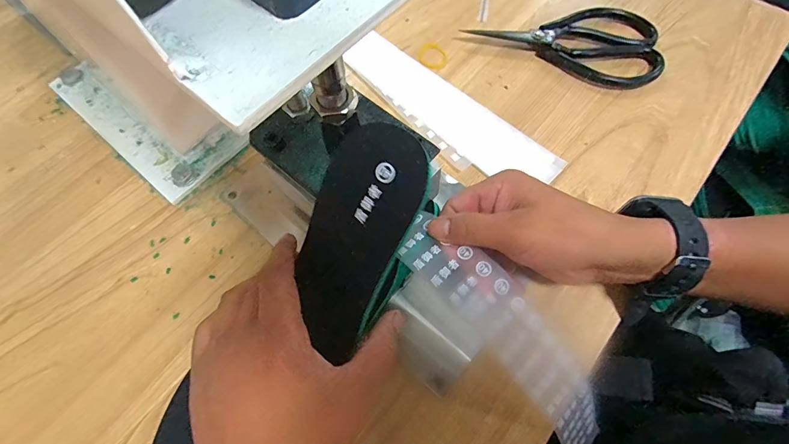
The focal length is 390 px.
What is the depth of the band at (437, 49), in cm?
38.7
